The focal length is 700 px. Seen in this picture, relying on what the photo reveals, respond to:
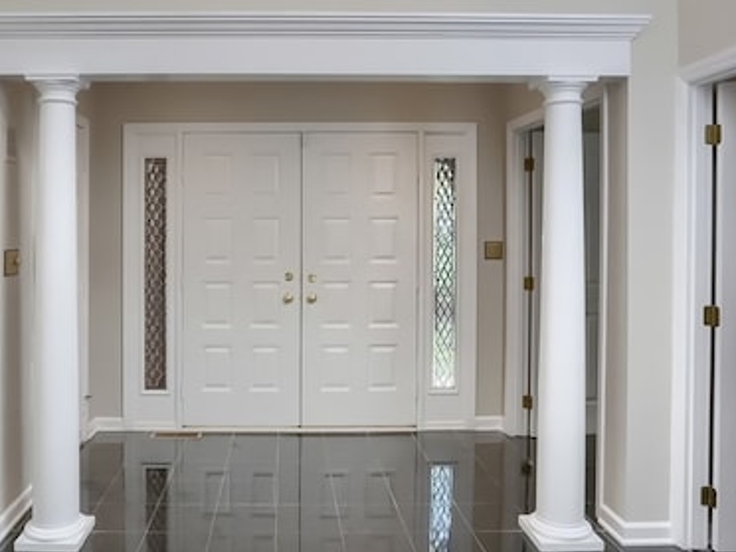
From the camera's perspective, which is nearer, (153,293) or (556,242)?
(556,242)

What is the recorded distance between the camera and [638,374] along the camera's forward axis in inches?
127

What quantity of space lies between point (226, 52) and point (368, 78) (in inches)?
24.9

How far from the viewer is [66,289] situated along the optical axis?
9.79ft

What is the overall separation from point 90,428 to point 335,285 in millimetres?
1923

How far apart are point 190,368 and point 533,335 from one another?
2.32m

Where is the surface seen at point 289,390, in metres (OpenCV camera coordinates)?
(-0.54, 0.79, 4.81)

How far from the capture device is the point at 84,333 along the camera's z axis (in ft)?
14.9

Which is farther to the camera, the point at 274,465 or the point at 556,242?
the point at 274,465

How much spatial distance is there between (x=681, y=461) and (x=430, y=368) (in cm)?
193

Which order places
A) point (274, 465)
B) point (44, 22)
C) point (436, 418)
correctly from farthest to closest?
1. point (436, 418)
2. point (274, 465)
3. point (44, 22)

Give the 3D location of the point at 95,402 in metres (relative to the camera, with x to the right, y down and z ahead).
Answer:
(-1.86, 0.87, 4.68)

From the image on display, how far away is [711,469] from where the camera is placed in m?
3.19

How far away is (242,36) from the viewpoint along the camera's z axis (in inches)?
117

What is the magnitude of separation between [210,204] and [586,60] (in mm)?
2607

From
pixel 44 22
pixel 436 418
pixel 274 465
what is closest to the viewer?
pixel 44 22

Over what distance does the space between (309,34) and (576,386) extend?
6.38 ft

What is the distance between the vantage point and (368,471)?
4.07 metres

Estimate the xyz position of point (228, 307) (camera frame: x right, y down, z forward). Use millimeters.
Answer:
(-962, 217, 4748)

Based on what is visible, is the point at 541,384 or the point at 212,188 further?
the point at 212,188

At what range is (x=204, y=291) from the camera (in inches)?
186

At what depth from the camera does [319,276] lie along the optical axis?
188 inches

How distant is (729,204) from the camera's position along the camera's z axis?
10.2 ft
